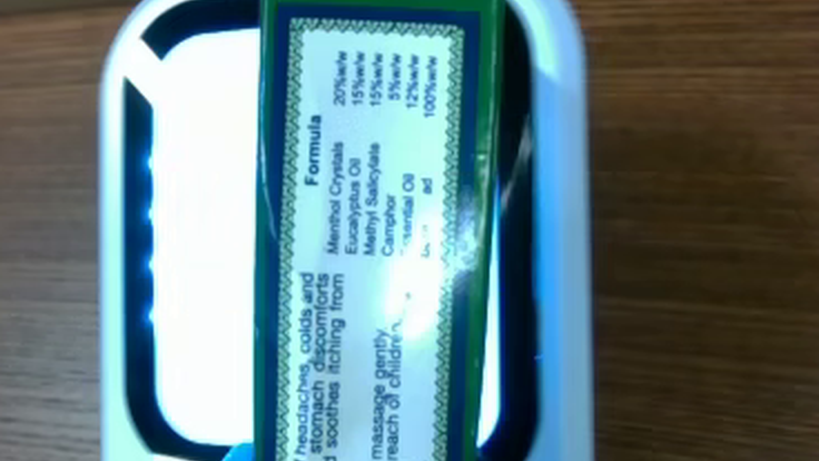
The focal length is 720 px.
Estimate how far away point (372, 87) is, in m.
0.074
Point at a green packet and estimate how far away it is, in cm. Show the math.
Position in the image: (379, 92)
Edge pixels: (256, 288), (485, 295)
Span in the image = sqrt((485 - 256)^2 + (295 - 288)^2) = 229 px
Physical span ≈ 2.4 cm
Distance = focal length * physical span / span in the image = 720 * 2.4 / 229 = 7.5 cm
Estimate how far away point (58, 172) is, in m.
0.246
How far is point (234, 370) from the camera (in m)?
0.126
